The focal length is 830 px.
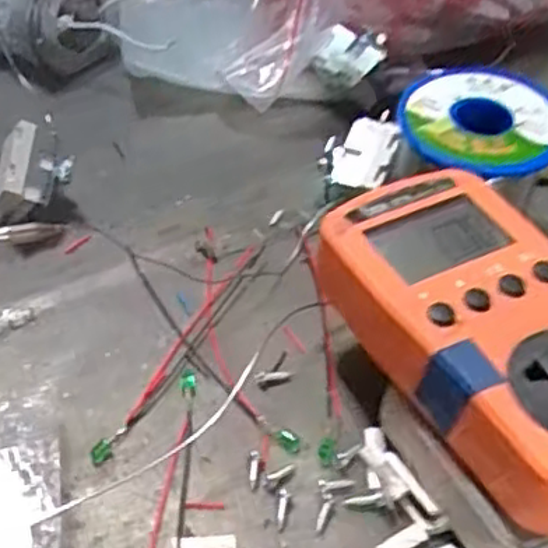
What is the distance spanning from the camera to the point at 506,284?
28.1 centimetres

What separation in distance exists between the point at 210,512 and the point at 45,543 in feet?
0.209

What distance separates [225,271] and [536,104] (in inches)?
5.64

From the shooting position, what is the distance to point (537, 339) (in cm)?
26.5

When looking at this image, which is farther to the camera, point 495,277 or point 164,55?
point 164,55

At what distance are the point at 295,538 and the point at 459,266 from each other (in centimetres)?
10.8

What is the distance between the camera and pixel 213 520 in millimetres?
288

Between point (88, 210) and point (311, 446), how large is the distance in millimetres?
166

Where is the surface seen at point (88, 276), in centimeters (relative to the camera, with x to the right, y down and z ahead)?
(-8.2, 0.1, 36.0)

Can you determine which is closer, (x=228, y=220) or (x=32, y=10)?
(x=228, y=220)

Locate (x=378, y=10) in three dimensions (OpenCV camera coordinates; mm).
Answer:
(52, -136, 448)

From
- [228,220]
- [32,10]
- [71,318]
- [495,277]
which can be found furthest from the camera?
[32,10]

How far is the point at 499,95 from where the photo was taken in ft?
1.190

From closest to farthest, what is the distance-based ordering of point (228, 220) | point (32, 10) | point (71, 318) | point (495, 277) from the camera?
point (495, 277) < point (71, 318) < point (228, 220) < point (32, 10)

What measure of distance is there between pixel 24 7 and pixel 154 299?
0.197 meters

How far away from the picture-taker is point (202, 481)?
0.973ft

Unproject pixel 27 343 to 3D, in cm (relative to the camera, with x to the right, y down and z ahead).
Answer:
(-10.3, 2.9, 33.4)

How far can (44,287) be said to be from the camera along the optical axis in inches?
13.91

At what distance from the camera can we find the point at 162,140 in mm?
433

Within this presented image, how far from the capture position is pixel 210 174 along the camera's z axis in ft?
1.352

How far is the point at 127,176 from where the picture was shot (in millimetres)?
413

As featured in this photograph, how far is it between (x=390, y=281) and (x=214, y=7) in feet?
0.861

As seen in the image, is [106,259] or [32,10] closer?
[106,259]
